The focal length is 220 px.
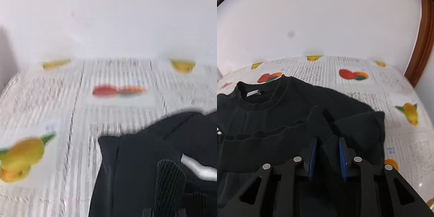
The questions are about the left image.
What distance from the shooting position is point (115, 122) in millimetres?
275

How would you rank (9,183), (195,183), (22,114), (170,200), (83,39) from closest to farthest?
(170,200)
(195,183)
(9,183)
(22,114)
(83,39)

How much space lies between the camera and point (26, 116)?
0.295 metres

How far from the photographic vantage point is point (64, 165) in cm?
22.4

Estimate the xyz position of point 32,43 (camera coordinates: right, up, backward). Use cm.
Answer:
(-15.8, 13.5, -42.1)

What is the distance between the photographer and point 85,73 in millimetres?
383

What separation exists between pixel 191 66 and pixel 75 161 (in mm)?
304

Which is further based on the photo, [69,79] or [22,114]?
[69,79]

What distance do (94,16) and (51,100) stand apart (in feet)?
0.600

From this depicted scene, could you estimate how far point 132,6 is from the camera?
1.260 feet

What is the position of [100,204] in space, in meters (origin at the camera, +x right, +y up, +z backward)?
(-0.010, -0.079, -0.173)

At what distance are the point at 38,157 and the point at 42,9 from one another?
0.290m

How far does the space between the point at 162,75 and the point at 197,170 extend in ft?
0.723

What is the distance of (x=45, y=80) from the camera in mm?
371

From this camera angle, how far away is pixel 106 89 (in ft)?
1.114

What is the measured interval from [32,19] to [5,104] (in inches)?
6.90

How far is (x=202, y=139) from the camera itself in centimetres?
22.2

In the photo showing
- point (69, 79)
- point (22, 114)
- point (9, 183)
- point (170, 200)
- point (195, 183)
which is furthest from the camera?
point (69, 79)

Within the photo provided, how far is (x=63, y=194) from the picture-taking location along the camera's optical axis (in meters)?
0.195

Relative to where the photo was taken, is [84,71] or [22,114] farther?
[84,71]

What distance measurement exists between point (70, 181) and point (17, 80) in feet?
0.838

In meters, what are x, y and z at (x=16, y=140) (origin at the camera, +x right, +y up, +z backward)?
(-0.115, -0.034, -0.257)
